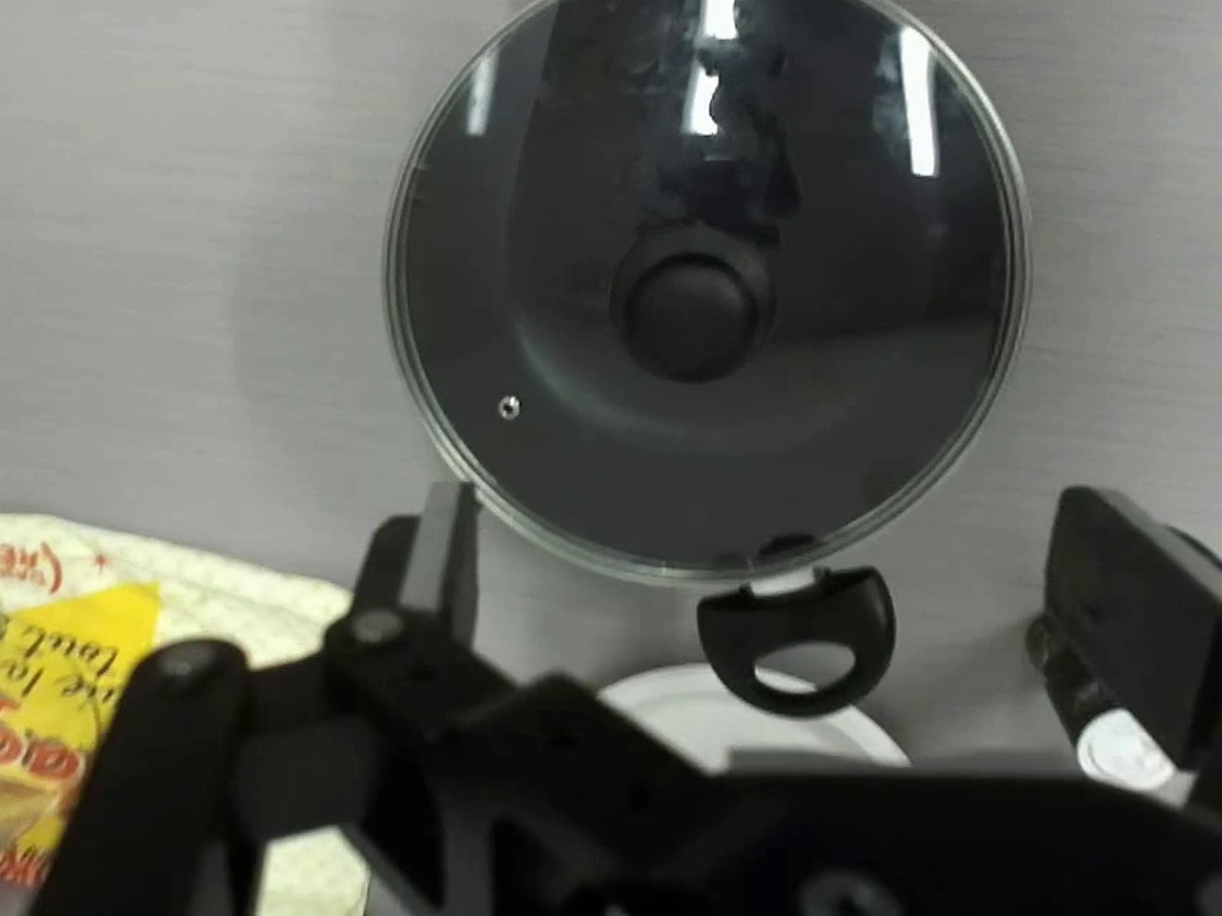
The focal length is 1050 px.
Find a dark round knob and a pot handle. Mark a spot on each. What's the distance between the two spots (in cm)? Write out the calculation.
Dark round knob: at (691, 303), depth ≈ 37.2 cm
Pot handle: at (829, 613), depth ≈ 43.8 cm
Difference in the image plane ≈ 14.0 cm
Depth difference = 43.8 − 37.2 = 6.6 cm
Distance = √(difference in the image plane² + depth difference²) = √(14.0² + 6.6²) = 15.5 cm
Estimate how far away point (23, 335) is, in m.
0.602
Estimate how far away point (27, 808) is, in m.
0.688
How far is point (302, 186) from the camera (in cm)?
54.4
